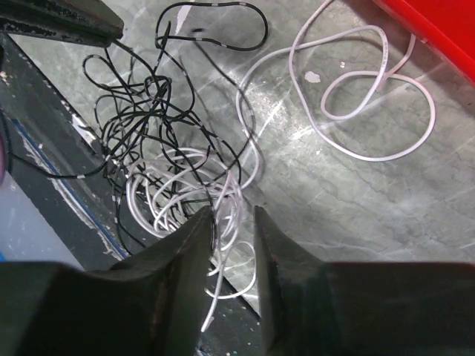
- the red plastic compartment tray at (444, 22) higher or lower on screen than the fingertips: higher
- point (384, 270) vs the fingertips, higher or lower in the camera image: lower
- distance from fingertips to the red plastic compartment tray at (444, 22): 11 centimeters
